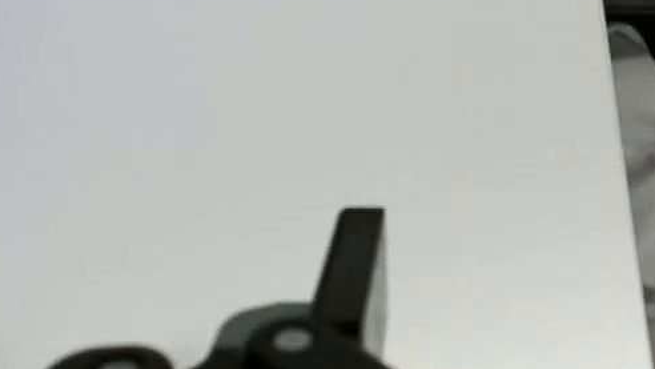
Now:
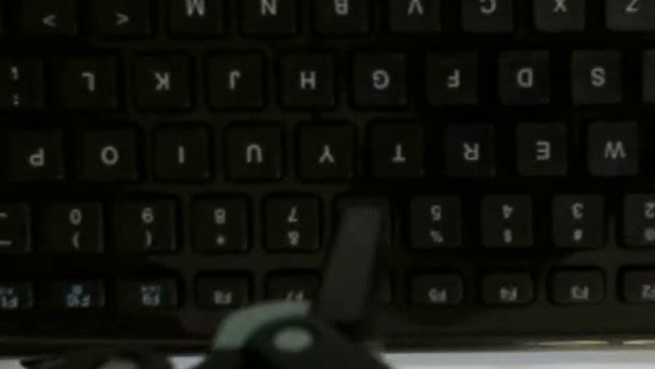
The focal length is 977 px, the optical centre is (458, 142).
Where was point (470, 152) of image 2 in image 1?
out of view
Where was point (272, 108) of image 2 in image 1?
out of view
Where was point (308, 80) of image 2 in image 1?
out of view
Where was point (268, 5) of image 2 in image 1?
out of view
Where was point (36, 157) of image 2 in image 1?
out of view
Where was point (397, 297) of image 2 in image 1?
out of view
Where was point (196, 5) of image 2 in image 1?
out of view
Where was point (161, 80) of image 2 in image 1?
out of view
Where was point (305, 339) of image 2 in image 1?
on the gripper
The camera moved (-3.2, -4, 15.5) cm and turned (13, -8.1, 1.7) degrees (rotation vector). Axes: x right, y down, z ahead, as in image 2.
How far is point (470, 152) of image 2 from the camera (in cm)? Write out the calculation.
Match in image 1: out of view, so can't triangulate
Estimated depth ≈ 25.8 cm
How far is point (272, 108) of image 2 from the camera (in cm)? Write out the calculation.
Match in image 1: out of view, so can't triangulate
Estimated depth ≈ 26.0 cm
